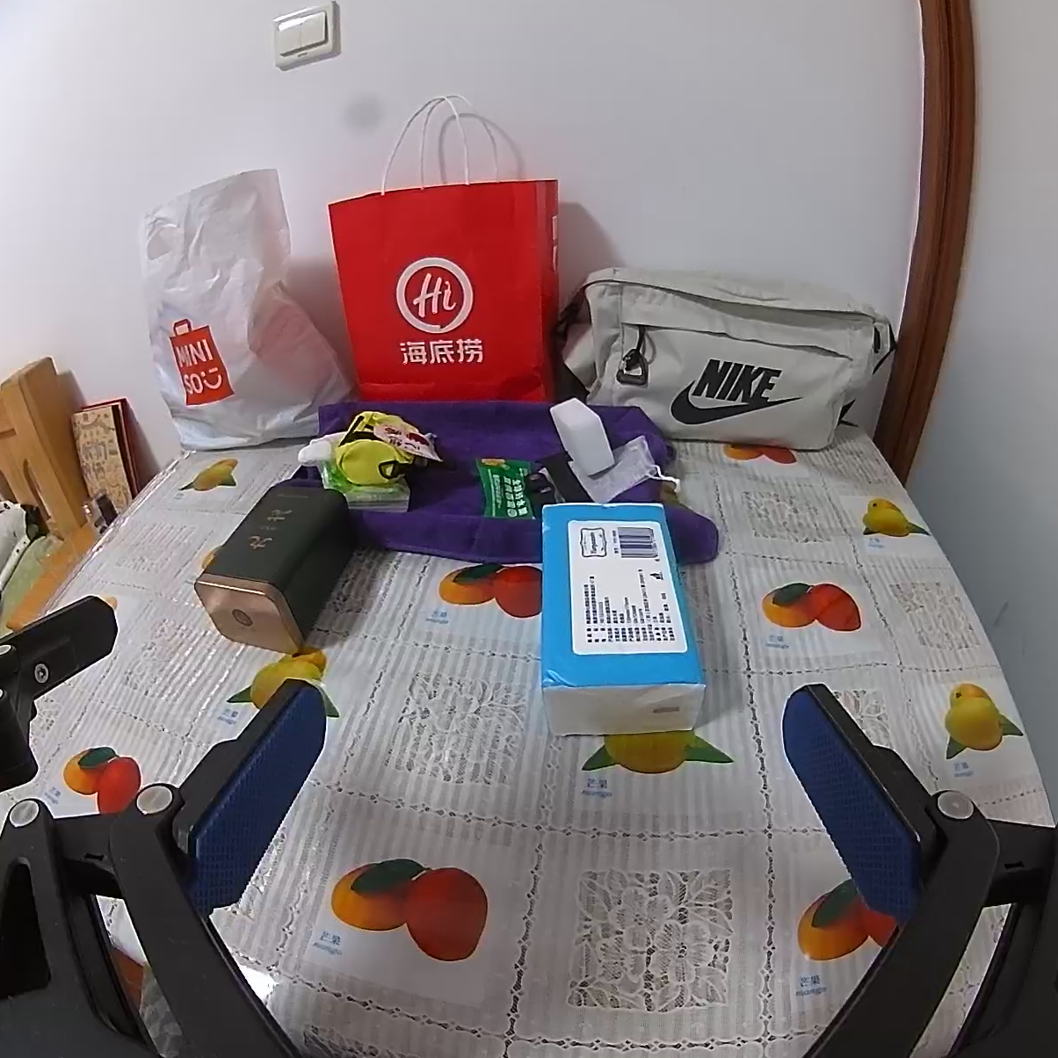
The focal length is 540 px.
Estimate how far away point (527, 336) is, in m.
0.548
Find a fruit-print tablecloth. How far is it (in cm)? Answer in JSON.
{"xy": [633, 856], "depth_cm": 24.7}
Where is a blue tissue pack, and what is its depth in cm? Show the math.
Position in the image: (619, 614)
Edges: (540, 620), (689, 617)
Size in pixels = √((689 − 540)² + (620 − 617)²) = 149 px
Actual size ≈ 8.7 cm
Depth = focal length × actual size ÷ size in pixels = 540 × 8.7 ÷ 149 = 31.5 cm
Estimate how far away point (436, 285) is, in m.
0.517
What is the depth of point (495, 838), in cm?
25.8
